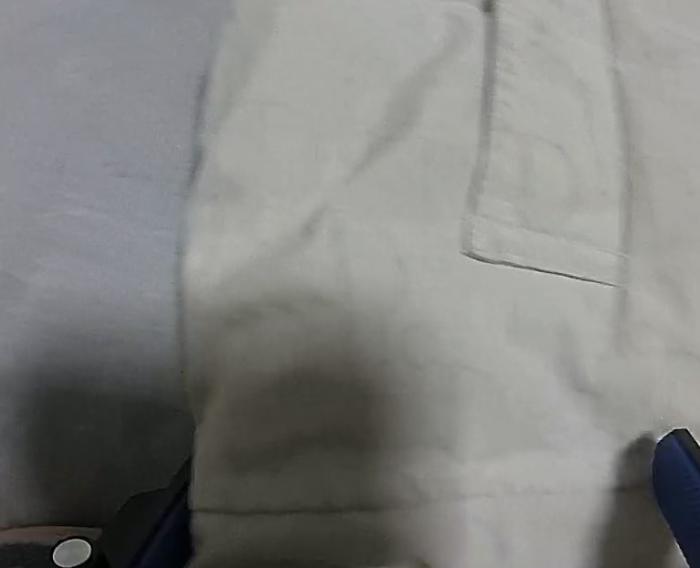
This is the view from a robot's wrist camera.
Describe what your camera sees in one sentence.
A pale off-white piece of fabric with stitched seams lies on a smooth greyish-blue surface, with dark blue gripper tips at the lower edges of the view.

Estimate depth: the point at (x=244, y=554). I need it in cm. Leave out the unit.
9.3

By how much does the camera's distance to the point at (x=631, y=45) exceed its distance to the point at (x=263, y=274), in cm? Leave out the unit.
3.4

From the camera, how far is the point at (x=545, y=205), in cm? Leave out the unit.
12.4

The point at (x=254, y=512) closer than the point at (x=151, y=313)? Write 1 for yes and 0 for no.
1

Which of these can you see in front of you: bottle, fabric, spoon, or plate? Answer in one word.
Fabric

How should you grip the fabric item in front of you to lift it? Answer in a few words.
Pinch an edge gently

